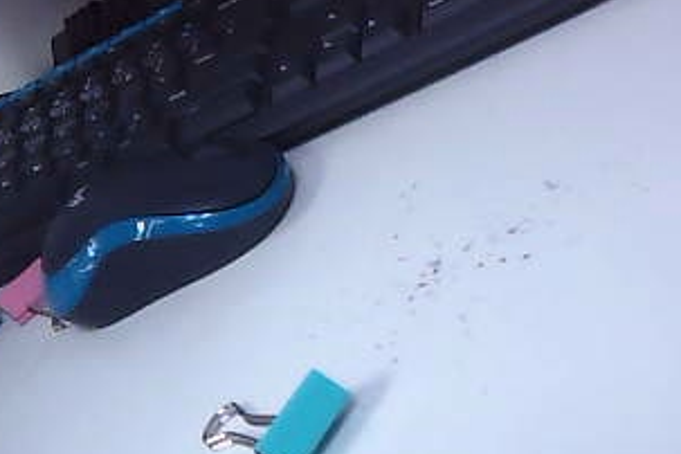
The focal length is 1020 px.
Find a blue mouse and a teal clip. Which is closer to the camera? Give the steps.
Blue mouse: at (158, 219), depth ≈ 33.8 cm
Teal clip: at (297, 432), depth ≈ 24.2 cm
Compare the depths: 24.2 < 33.8
Answer: teal clip
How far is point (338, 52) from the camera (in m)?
0.37
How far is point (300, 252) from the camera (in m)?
0.33
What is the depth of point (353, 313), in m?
0.29
